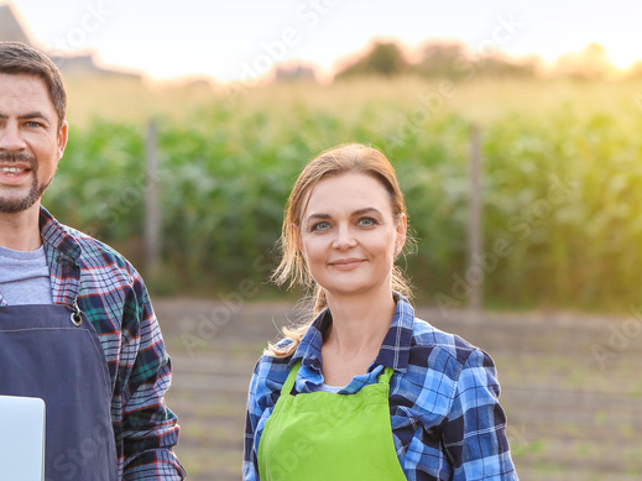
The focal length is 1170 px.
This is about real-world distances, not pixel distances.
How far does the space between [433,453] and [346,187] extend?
22.5 inches

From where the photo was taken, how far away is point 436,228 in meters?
14.5

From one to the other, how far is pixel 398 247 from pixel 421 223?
39.8 feet

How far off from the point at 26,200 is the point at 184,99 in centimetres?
1912

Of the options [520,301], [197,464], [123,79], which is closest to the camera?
[197,464]

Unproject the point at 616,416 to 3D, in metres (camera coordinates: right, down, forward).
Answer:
(2.12, 1.26, 8.24)

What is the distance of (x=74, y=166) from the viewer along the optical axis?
16.3m

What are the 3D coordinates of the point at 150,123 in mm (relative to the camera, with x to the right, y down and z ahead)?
(-2188, -1505, 15135)

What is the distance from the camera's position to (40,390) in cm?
222

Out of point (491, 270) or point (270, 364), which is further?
point (491, 270)

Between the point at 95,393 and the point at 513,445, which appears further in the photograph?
the point at 513,445

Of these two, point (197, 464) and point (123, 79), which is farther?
point (123, 79)

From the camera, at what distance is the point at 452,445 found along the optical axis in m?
2.26

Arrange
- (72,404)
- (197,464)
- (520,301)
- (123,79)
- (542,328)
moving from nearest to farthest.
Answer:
(72,404), (197,464), (542,328), (520,301), (123,79)

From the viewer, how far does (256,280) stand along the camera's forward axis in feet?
48.9

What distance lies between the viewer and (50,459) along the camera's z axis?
2.22 m

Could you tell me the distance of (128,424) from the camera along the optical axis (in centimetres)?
250

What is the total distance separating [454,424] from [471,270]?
38.1ft

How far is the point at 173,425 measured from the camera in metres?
2.55

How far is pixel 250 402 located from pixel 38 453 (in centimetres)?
58

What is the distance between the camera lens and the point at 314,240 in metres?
2.41

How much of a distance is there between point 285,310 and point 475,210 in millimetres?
2529

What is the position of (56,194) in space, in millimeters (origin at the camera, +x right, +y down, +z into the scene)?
(-3602, -619, 16074)
